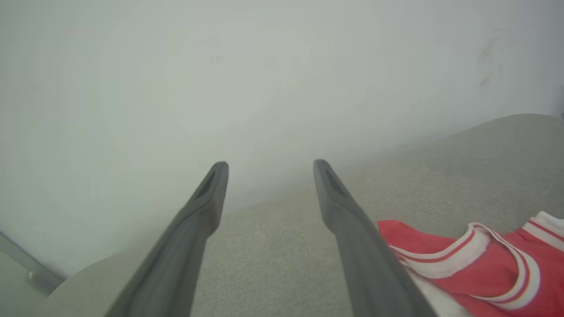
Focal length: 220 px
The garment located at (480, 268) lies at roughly 19.6 cm from the camera.
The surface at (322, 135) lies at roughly 57.5 cm from the camera.
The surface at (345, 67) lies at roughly 50.9 cm from the camera.
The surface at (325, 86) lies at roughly 51.8 cm from the camera.
